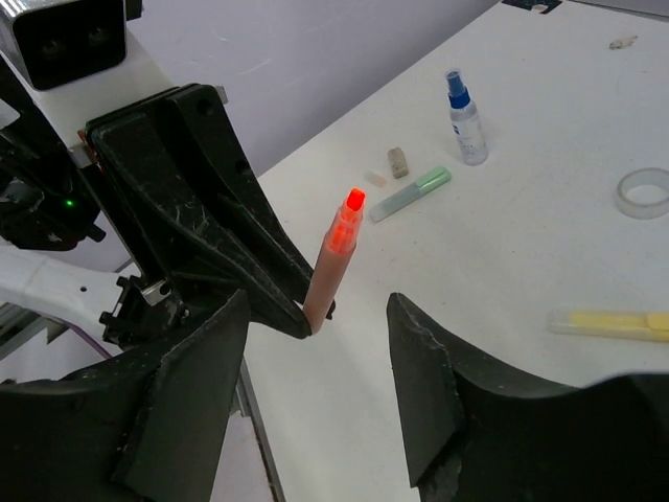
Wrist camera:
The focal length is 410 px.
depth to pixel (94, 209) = 29 cm
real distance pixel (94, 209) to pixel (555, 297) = 41 cm
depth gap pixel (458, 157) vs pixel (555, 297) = 16 cm
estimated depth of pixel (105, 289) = 45 cm
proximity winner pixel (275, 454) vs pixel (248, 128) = Pixel (275, 454)
